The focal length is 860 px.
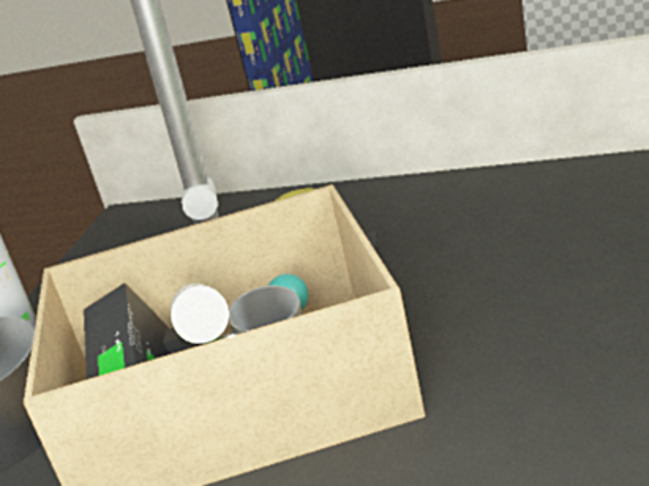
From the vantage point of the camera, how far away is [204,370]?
0.89 m

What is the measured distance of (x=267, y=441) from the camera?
37.16 inches

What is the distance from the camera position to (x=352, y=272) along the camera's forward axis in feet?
3.82

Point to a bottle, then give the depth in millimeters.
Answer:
(198, 313), 916 millimeters

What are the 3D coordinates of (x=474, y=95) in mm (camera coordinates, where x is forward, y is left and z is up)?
(1451, -250, 247)

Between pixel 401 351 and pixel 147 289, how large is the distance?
398mm

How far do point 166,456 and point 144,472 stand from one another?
3.1cm

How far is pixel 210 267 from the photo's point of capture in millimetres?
1166

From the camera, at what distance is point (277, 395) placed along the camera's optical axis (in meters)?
0.92

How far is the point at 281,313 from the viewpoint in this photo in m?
1.09

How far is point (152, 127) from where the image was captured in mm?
1609

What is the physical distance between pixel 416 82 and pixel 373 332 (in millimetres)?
666

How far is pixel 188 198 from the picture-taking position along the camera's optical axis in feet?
4.46

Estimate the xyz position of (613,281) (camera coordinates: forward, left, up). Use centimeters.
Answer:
(113.2, -37.1, -5.0)

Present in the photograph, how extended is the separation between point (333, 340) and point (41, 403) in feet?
1.01
